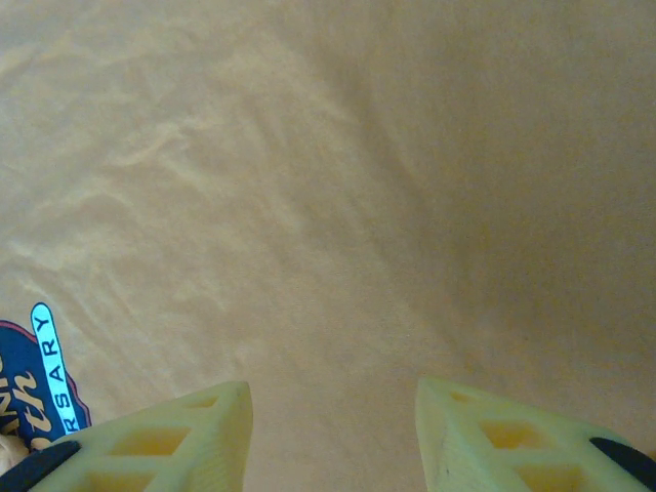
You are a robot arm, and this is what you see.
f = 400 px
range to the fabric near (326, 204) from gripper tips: 6 centimetres.
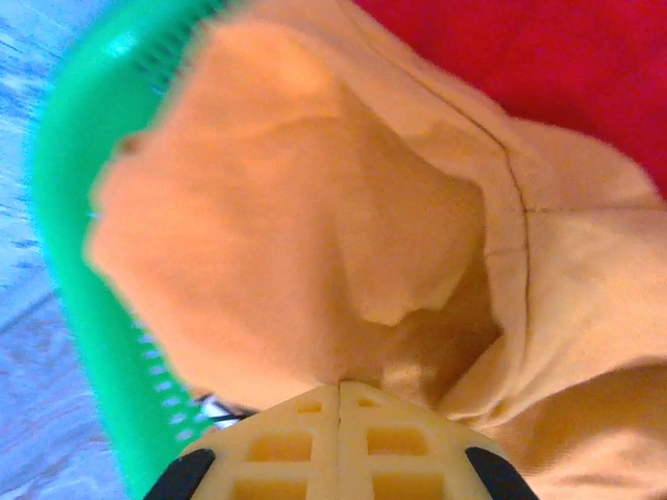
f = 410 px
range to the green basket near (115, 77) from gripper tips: 18 centimetres.
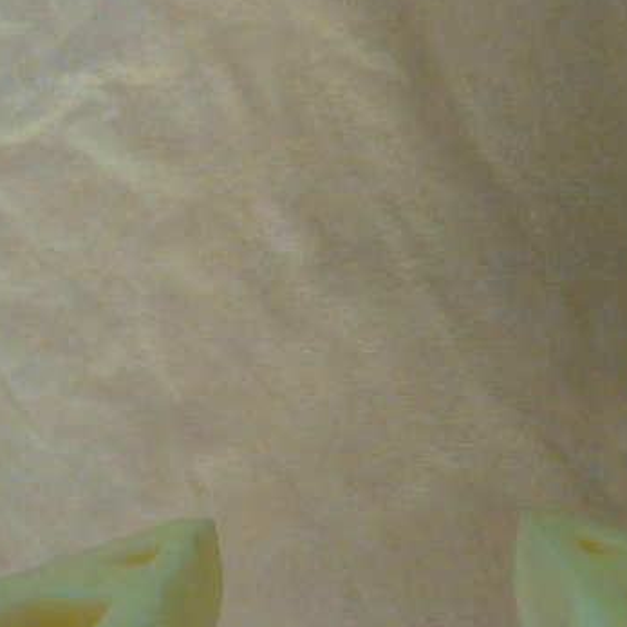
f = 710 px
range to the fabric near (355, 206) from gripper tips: 7 centimetres.
